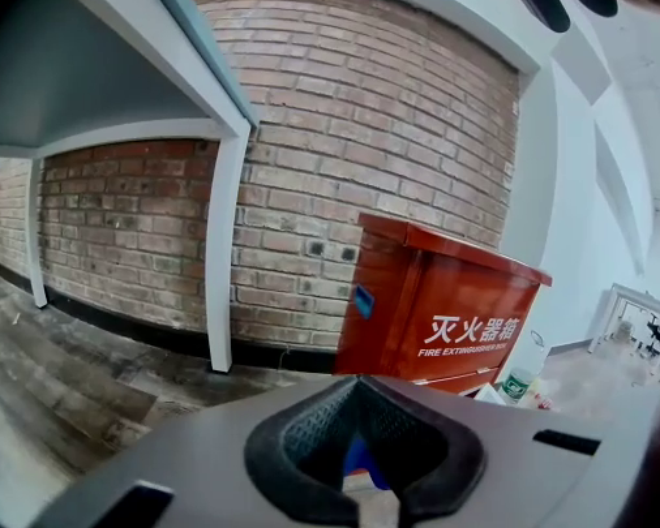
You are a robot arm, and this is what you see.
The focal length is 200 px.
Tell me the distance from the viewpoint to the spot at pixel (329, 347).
Somewhere near 65.2 cm.
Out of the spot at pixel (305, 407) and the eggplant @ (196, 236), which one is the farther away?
I can't answer that: there isn't an eggplant in the photo.
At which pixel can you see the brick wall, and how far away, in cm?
(359, 120), 51.1 cm
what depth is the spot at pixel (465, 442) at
It's about 3.7 cm away.
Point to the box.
(437, 314)
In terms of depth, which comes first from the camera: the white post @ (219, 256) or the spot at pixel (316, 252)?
The nearer one is the white post @ (219, 256).
